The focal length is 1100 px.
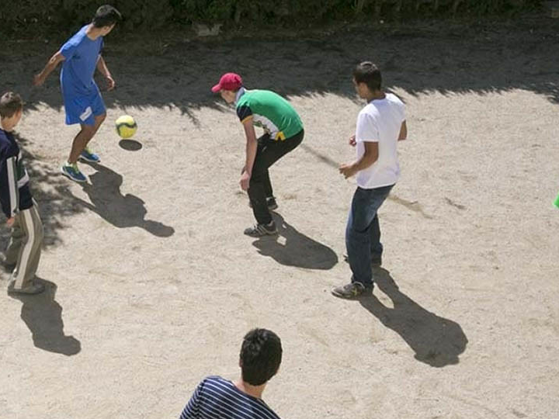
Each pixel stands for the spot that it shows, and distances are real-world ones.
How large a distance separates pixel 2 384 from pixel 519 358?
12.1 feet

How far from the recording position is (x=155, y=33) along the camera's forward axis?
45.3 feet

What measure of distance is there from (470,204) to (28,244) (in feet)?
14.2

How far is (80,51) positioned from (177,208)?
1.67 metres

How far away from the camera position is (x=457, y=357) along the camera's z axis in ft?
26.4

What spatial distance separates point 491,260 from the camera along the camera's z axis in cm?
947

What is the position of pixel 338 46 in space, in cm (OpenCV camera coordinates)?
(76, -210, 1416)

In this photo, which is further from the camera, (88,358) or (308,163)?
(308,163)

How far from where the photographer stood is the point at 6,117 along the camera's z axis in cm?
792

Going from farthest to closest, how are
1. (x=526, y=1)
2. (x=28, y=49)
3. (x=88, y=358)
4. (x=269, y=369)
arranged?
1. (x=526, y=1)
2. (x=28, y=49)
3. (x=88, y=358)
4. (x=269, y=369)

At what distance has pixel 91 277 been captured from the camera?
8775mm

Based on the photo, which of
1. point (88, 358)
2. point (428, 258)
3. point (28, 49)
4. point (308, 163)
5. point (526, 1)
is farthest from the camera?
point (526, 1)

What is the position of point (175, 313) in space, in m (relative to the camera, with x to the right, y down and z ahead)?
(-0.79, 0.79, 8.36)

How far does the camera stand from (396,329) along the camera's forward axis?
836cm

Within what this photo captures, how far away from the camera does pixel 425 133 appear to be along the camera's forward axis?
1203 cm

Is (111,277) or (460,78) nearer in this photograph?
(111,277)

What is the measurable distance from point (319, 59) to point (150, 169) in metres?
3.77

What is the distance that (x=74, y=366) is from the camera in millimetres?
7639

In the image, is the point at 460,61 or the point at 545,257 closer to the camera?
the point at 545,257

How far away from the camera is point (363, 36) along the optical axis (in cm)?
1457

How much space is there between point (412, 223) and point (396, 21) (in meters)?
5.81

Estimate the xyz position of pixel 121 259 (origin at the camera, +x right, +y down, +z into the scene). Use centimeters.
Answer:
(-130, 41, 907)

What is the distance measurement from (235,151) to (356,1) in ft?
14.9
